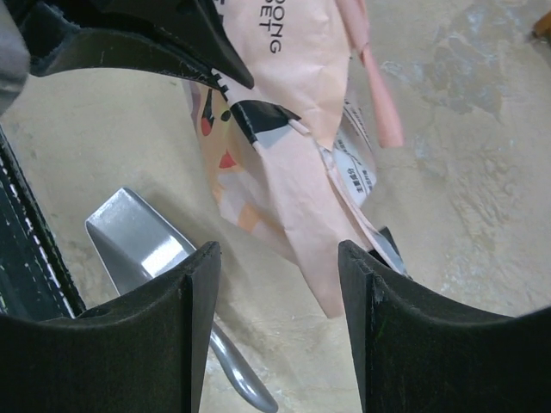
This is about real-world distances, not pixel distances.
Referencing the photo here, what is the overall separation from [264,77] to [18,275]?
1.045ft

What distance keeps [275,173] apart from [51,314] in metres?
0.306

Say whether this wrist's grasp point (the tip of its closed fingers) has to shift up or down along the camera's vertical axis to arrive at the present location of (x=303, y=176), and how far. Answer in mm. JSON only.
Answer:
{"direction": "up", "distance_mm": 32}

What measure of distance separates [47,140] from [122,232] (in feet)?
0.440

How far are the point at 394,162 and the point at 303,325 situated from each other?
174 millimetres

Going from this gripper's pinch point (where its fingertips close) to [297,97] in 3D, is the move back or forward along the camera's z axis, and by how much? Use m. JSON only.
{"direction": "forward", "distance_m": 0.048}

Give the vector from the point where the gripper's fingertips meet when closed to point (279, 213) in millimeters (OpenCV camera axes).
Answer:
(0, -14, 7)

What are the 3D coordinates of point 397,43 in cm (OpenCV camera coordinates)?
(11.1, -16.0, 32.0)

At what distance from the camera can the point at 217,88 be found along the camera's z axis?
0.169 metres

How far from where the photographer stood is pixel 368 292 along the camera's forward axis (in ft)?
0.322

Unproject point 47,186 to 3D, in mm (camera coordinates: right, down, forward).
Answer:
(-236, -25, 338)

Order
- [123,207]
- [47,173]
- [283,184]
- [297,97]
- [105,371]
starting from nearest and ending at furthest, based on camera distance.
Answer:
[105,371], [283,184], [297,97], [123,207], [47,173]

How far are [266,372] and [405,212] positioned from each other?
198 millimetres

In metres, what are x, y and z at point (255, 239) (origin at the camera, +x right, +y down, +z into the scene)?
(-0.025, 0.027, 0.321)

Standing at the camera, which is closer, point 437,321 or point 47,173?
point 437,321

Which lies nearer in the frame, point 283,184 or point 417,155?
point 283,184

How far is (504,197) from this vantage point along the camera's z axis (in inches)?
12.07

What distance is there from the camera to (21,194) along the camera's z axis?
338mm

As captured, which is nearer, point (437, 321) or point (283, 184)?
point (437, 321)

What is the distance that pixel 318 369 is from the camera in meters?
0.311

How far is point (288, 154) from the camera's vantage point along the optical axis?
0.158m

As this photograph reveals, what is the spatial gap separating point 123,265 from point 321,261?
223 mm

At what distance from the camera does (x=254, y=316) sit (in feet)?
1.042

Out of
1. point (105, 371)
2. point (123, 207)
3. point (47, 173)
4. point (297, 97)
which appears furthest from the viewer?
point (47, 173)

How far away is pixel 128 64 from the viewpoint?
0.134 metres

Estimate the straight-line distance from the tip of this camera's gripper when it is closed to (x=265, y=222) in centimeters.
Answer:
5.2

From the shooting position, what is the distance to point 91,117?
13.30 inches
